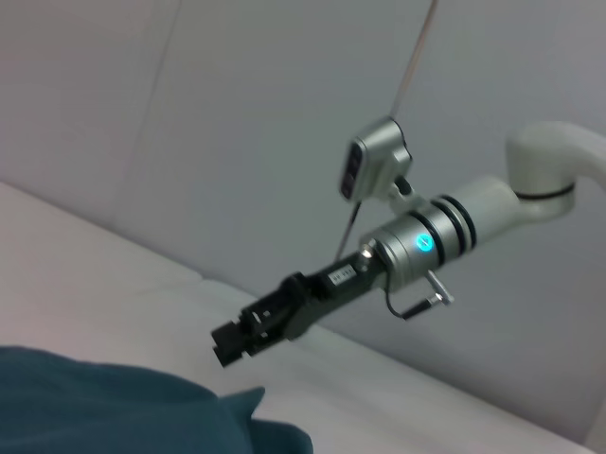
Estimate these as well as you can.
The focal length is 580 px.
The distance from the camera to pixel <268, 402> comes out to 547 millimetres.
In the depth comparison of pixel <269, 41> and pixel <18, 132>, the closer one is pixel <269, 41>.
Between pixel <118, 184> and pixel <149, 284>, the lens is nearest to pixel <149, 284>.
For pixel <173, 116> versus pixel <493, 173>, closer to the camera is pixel <493, 173>.
Pixel <18, 132> lies at a distance from pixel <173, 116> of about 304 millimetres.
The vector from pixel <269, 41> to pixel <268, 402> has a length of 545 millimetres.
